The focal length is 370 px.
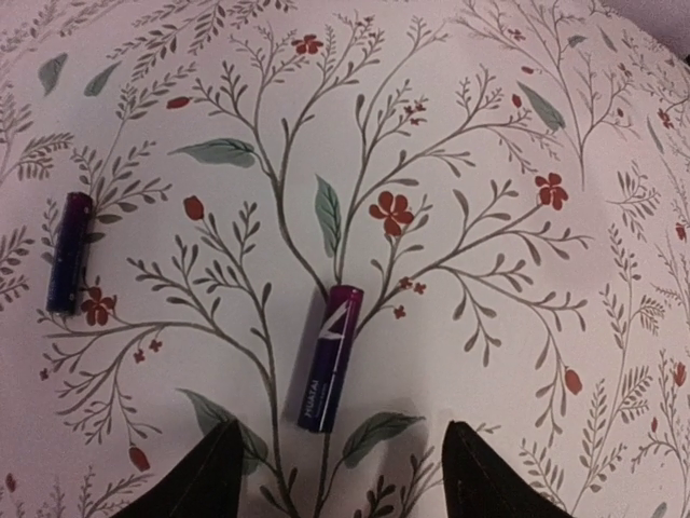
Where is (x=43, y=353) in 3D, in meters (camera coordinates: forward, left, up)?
(0.095, 0.103, -0.034)

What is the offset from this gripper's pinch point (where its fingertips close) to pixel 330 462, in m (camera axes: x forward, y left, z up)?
(0.006, 0.004, -0.010)

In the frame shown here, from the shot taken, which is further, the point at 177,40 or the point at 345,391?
the point at 177,40

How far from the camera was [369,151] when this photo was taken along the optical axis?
0.133m

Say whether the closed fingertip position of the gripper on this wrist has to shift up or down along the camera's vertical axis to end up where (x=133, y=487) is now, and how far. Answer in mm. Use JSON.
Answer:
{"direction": "down", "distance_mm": 21}

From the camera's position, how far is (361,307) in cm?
11.5

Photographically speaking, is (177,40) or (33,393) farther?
(177,40)

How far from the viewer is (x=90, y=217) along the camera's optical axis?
0.111m

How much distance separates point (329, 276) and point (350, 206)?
1.02 inches

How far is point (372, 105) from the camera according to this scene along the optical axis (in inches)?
5.57

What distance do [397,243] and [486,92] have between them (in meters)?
0.093

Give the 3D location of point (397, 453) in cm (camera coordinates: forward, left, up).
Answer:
(10.1, -1.7, -6.2)

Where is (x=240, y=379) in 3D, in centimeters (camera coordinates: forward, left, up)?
(10.3, 3.0, -3.8)

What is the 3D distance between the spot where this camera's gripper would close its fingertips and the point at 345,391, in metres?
0.017

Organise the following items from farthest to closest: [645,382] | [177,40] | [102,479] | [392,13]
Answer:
[392,13] → [177,40] → [645,382] → [102,479]

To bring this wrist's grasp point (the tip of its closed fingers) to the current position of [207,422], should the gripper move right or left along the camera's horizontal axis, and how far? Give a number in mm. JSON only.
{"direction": "left", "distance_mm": 41}

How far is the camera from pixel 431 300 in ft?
0.388

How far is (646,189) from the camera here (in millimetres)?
153

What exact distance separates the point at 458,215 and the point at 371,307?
4.8 centimetres

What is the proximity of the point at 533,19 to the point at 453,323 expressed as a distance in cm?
21.1

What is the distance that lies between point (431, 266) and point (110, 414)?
4.62 inches

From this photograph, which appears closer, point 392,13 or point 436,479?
point 436,479

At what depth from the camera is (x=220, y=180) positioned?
0.123 meters

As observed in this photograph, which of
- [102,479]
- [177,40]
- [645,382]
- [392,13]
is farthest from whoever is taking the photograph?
[392,13]

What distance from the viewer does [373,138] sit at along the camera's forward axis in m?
0.136

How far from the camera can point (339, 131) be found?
135 millimetres

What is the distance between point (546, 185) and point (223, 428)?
0.151 m
